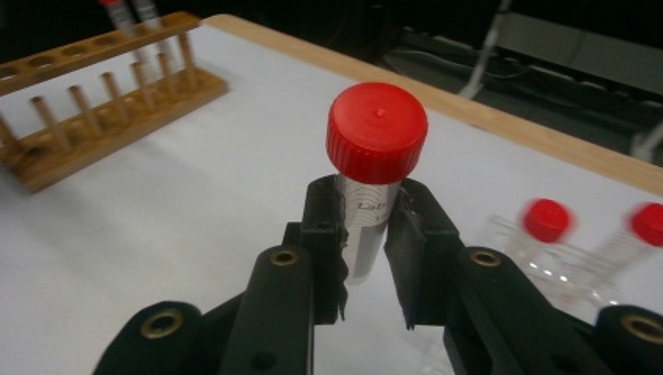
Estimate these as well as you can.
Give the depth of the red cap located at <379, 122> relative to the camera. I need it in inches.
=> about 2.7 inches
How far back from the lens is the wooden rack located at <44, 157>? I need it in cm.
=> about 32.2 centimetres
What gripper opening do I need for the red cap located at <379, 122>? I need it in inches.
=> about 0.8 inches
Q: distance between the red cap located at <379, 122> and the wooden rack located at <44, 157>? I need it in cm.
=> about 38.0 centimetres
